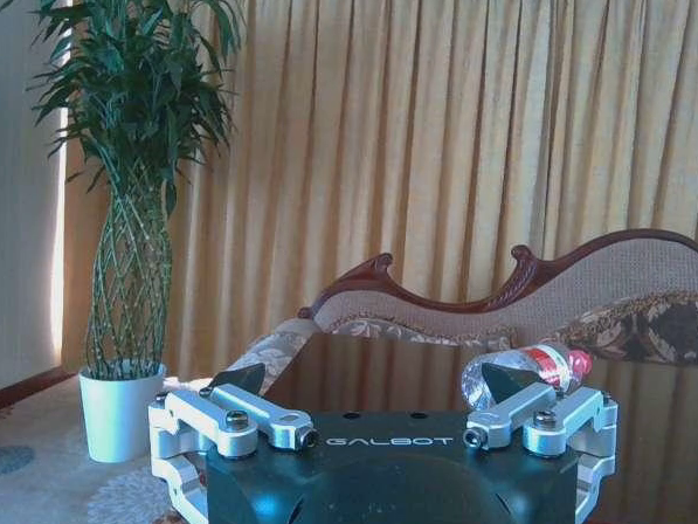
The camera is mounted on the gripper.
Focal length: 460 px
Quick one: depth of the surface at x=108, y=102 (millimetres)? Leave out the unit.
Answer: 1612
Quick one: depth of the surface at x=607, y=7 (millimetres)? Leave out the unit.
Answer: 2291
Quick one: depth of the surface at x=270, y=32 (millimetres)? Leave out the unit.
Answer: 2396
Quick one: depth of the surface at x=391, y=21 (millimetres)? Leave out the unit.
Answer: 2357
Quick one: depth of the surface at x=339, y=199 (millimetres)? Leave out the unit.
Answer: 2438
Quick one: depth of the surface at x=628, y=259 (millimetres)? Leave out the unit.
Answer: 1789
